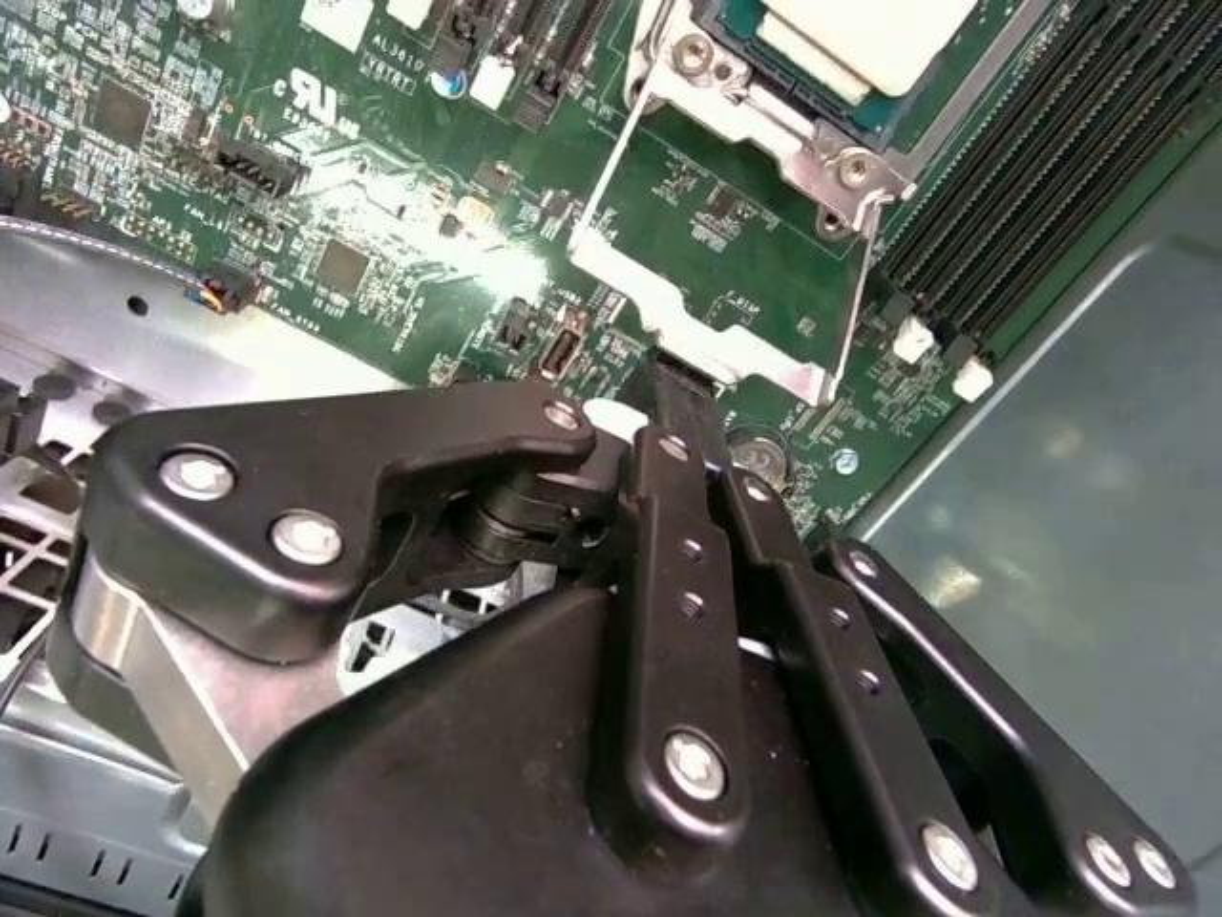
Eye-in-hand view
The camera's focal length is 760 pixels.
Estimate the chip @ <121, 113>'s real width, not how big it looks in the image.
1.1 cm
